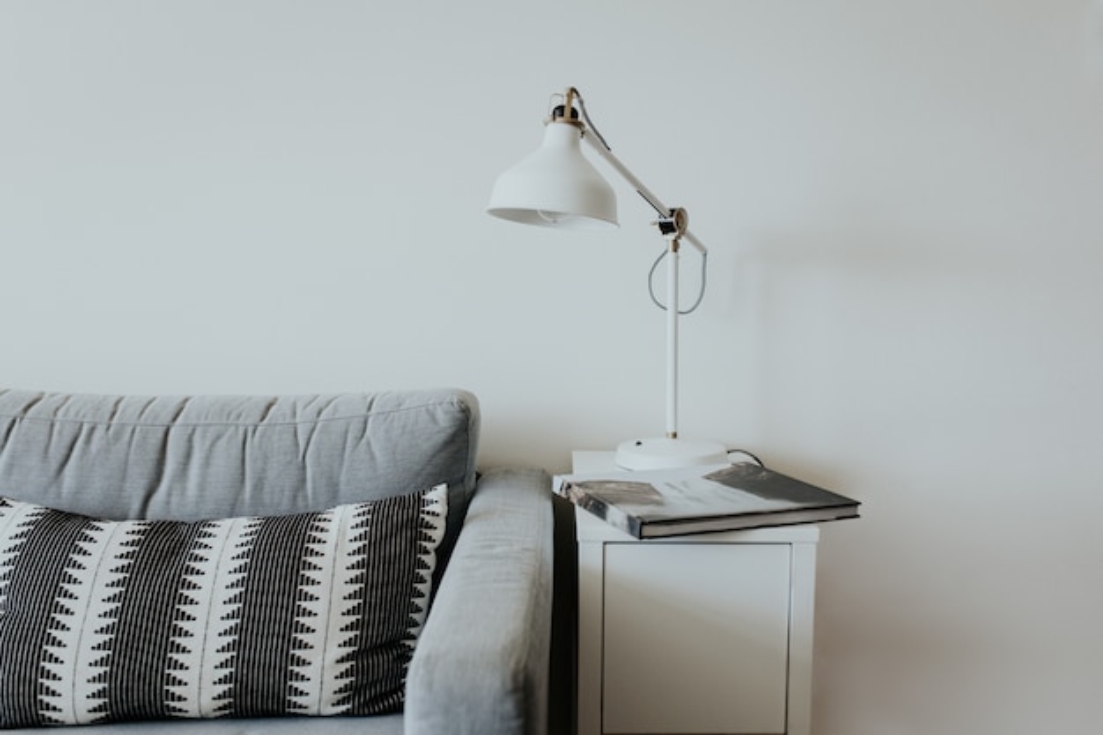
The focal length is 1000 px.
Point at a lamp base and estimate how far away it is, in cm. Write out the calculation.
Pixel: (670, 453)
Endpoints: (617, 453), (726, 452)
Size in the image = √((726 − 617)² + (453 − 452)²) = 109 px
True size ≈ 13.3 cm
Depth = focal length × true size ÷ size in the image = 1000 × 13.3 ÷ 109 = 122.0 cm
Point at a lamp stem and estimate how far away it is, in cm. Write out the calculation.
Pixel: (672, 339)
Endpoints: (672, 438), (673, 237)
Size in the image = √((673 − 672)² + (438 − 237)²) = 201 px
True size ≈ 25.0 cm
Depth = focal length × true size ÷ size in the image = 1000 × 25.0 ÷ 201 = 124.4 cm
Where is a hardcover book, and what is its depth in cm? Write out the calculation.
Pixel: (703, 499)
Endpoints: (555, 489), (858, 503)
Size in the image = √((858 − 555)² + (503 − 489)²) = 303 px
True size ≈ 32.6 cm
Depth = focal length × true size ÷ size in the image = 1000 × 32.6 ÷ 303 = 107.6 cm
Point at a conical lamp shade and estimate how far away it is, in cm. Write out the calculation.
Pixel: (555, 185)
Endpoints: (494, 184), (612, 189)
Size in the image = √((612 − 494)² + (189 − 184)²) = 118 px
True size ≈ 12.3 cm
Depth = focal length × true size ÷ size in the image = 1000 × 12.3 ÷ 118 = 104.2 cm
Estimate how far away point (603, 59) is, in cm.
135.1
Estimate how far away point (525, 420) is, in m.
1.39
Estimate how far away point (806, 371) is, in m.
1.39
